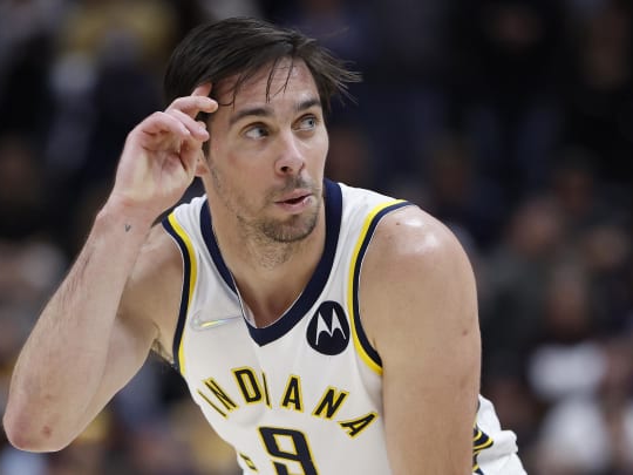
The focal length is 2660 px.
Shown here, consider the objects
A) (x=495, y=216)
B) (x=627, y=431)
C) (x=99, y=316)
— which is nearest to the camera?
(x=99, y=316)

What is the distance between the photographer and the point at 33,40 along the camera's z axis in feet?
84.6

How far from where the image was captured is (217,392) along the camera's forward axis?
35.4ft

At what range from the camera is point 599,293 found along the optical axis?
22.2m

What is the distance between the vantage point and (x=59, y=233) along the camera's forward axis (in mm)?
24800

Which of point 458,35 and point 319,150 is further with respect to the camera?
point 458,35

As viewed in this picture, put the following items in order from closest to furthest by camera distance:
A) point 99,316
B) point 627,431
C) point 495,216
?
point 99,316 < point 627,431 < point 495,216

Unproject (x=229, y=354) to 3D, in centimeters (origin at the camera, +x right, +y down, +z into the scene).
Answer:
(-35, 47, 1064)

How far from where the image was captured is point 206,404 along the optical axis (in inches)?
434

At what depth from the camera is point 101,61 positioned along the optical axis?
25.0 meters

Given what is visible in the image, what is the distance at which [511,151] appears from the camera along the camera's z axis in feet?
82.6

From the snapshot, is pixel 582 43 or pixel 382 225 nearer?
pixel 382 225

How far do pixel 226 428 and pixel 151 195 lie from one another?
135cm

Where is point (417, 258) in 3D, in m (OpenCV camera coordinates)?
(0.37, 0.08, 9.73)

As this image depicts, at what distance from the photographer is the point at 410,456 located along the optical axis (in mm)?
9653

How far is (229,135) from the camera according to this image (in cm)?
1015

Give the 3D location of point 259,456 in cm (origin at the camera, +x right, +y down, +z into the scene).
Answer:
(-23, 90, 1090)

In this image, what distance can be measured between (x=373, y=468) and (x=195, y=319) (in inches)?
38.0

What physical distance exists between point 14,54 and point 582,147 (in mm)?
5640

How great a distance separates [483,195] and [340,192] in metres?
13.7

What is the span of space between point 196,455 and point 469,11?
18.3 ft

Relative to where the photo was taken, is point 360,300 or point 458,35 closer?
point 360,300

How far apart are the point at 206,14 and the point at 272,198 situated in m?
15.9
